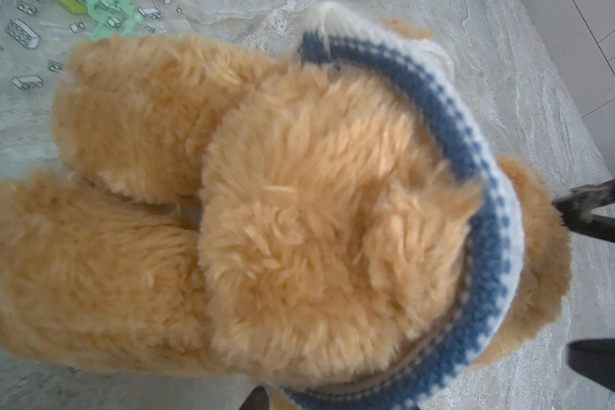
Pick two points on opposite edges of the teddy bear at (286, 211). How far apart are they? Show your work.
Physical size ≈ 21.7 cm
Edge pixels: (56, 144), (565, 292)
Apparent size = √((565 - 56)² + (292 - 144)²) = 530 px
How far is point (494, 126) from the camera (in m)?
0.347
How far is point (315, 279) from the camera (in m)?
0.063
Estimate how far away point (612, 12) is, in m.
0.471
